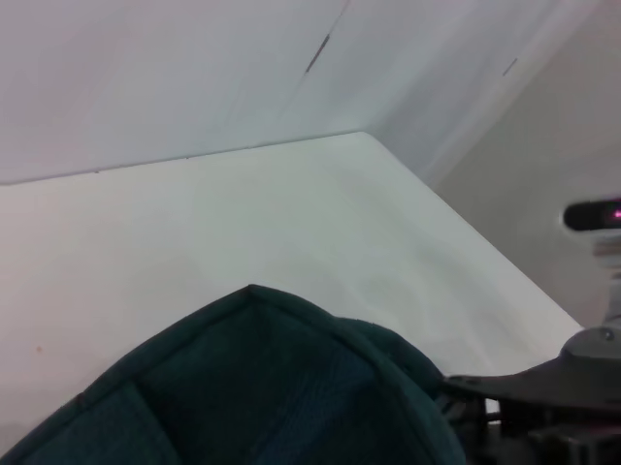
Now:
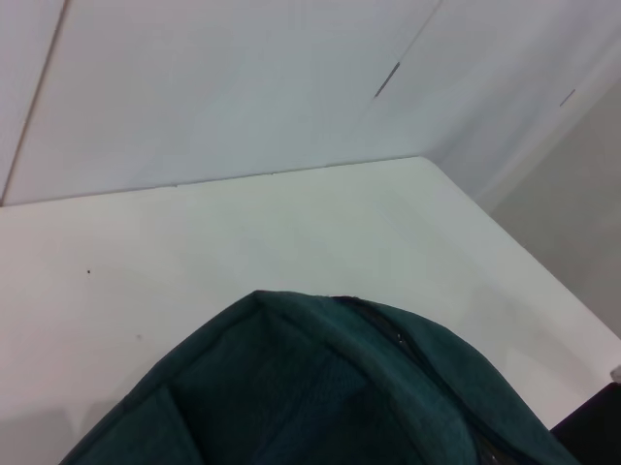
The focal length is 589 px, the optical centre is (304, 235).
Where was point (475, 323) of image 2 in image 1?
[417, 304]
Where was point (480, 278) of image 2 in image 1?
[422, 257]
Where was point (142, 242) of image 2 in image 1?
[45, 242]
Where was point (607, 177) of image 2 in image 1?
[551, 146]
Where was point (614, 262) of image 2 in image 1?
[559, 229]
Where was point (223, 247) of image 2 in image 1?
[142, 241]
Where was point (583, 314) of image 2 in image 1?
[526, 287]
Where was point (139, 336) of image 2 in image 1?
[39, 349]
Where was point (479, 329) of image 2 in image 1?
[420, 311]
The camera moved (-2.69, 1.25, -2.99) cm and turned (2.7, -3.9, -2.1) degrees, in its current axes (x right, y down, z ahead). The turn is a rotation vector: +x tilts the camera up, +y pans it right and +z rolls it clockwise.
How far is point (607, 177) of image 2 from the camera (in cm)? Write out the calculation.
Same point in image 1: (551, 146)
Lens distortion: small
Corrected for the turn = (551, 146) rotated by (-2.7, 3.9, 2.1) degrees = (601, 182)
Shift in x = 601 - 607 = -6 px, too small to triangulate
Depth ~ 134.9 cm
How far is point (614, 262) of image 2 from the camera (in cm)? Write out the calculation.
Same point in image 1: (559, 229)
Lens distortion: small
Corrected for the turn = (559, 229) rotated by (-2.7, 3.9, 2.1) degrees = (608, 267)
Shift in x = 608 - 614 = -6 px, too small to triangulate
Depth ~ 135.6 cm
